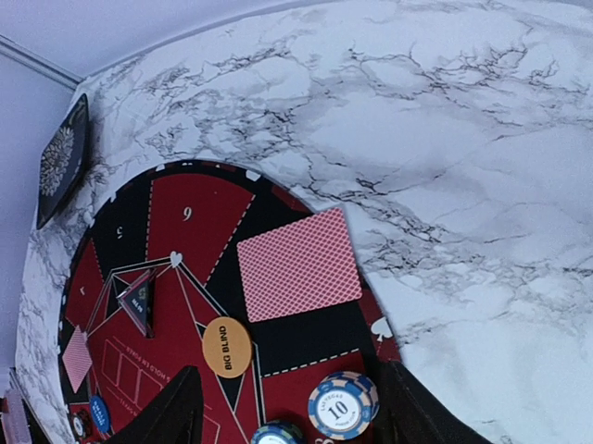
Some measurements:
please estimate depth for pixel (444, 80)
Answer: around 20.0 centimeters
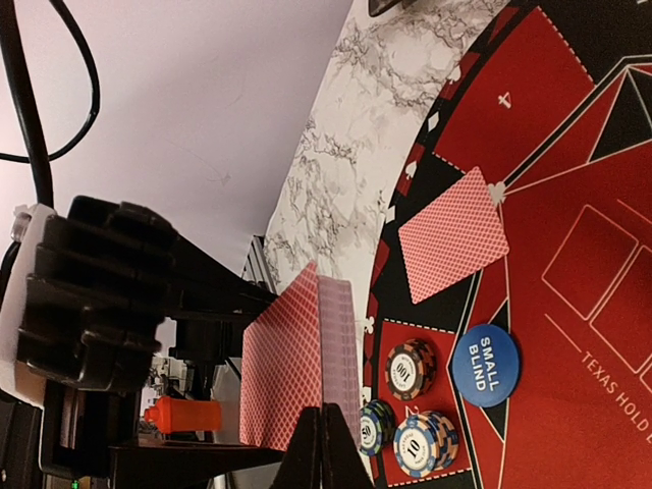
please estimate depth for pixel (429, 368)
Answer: around 21.2 centimeters
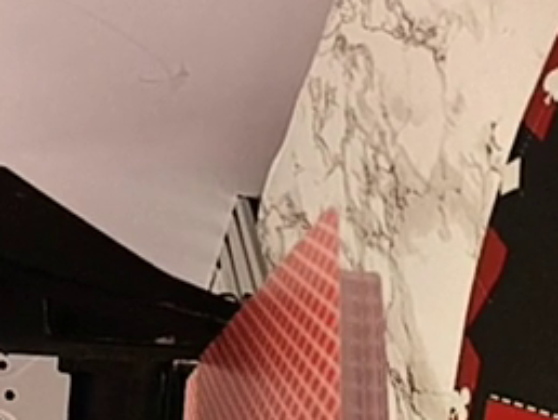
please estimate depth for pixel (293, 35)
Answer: around 59.9 centimeters
